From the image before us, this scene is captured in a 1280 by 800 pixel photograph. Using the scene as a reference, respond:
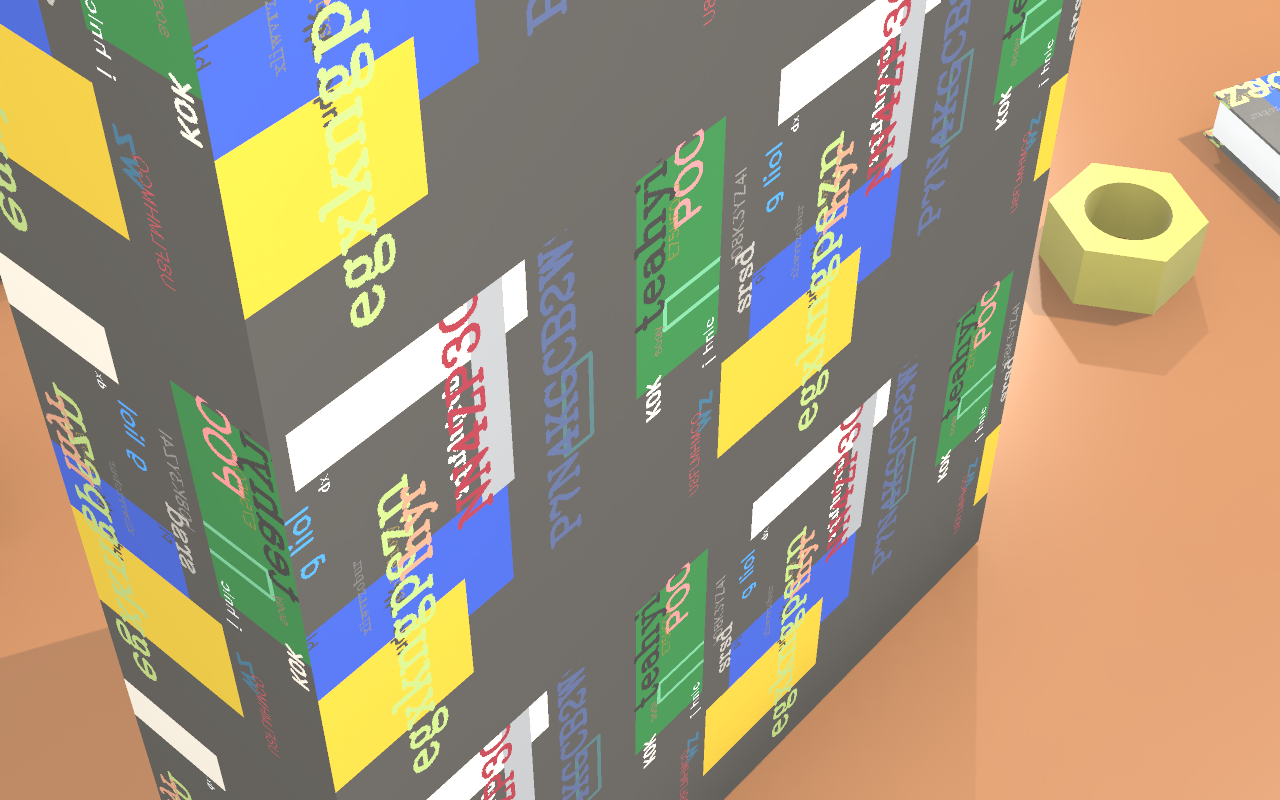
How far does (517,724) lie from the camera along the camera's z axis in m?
0.356

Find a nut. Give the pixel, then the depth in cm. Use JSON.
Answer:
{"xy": [1127, 215], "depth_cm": 58.6}

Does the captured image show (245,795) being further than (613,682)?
No

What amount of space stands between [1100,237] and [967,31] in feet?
0.702

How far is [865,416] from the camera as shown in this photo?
0.412 meters

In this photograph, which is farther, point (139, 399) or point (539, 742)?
point (539, 742)

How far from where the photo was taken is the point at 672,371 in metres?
0.336

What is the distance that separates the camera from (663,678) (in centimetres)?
39.7

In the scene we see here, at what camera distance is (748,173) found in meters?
0.323

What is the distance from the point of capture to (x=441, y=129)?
25.5cm

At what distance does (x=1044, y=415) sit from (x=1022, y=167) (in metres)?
0.144

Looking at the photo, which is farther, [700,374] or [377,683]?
[700,374]

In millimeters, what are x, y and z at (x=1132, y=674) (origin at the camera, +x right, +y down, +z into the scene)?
(118, 66, 484)

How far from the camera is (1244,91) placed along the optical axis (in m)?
0.614

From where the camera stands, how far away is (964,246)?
40.8 cm

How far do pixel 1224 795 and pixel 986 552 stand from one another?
3.33 inches

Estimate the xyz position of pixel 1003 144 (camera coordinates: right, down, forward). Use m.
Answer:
(0.071, -0.050, 0.398)

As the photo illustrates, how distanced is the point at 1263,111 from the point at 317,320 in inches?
16.81
